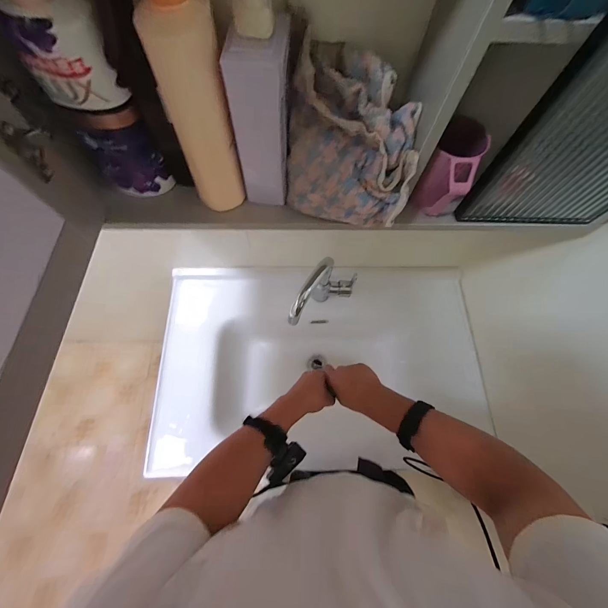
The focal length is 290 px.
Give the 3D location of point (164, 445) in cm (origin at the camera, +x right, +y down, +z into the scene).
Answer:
(-32.1, 32.5, 67.5)

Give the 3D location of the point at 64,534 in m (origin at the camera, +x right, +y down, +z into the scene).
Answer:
(-1.047, 1.008, 1.286)

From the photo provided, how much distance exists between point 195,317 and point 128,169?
0.458 meters

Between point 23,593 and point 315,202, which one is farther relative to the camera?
point 23,593

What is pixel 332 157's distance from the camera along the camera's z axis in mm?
363

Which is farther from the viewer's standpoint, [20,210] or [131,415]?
[131,415]

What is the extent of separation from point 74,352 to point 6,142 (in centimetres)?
145.5

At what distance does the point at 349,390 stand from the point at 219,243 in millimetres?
531

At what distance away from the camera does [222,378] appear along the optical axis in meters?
0.787

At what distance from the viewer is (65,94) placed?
0.294 m

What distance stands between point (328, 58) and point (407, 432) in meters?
0.508

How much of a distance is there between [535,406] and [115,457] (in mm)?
1674

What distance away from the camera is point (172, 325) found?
757 mm

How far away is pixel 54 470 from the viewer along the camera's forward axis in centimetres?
134.5

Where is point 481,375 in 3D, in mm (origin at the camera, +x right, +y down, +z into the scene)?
(451, 181, 748)

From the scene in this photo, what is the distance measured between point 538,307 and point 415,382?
1.058 ft

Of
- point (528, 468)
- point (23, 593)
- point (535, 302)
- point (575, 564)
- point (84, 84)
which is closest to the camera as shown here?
point (575, 564)

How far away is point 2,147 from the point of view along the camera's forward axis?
0.265m

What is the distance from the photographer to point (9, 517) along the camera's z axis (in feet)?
4.080

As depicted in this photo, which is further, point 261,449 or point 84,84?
point 261,449

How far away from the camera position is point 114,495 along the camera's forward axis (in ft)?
4.422

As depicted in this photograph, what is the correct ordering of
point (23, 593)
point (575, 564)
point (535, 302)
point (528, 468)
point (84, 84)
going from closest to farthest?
point (575, 564)
point (84, 84)
point (528, 468)
point (535, 302)
point (23, 593)

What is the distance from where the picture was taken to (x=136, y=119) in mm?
338
